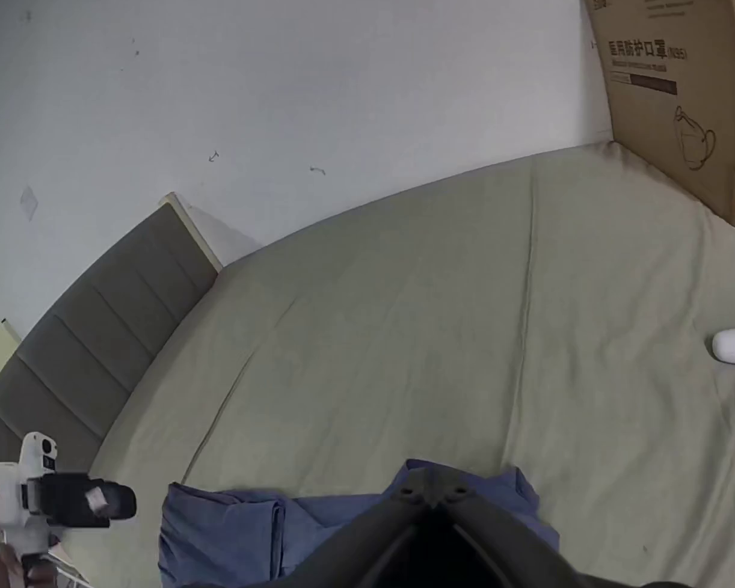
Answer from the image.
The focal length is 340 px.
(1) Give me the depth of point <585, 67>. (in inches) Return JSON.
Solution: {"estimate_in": 28.1}
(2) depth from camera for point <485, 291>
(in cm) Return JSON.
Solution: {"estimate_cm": 48.1}
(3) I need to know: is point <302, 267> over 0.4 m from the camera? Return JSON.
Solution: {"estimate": true}
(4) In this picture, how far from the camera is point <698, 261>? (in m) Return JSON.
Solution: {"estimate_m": 0.327}
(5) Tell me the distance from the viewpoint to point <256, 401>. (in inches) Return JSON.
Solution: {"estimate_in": 20.7}
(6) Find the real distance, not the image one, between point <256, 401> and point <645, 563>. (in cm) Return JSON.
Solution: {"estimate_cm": 54.7}
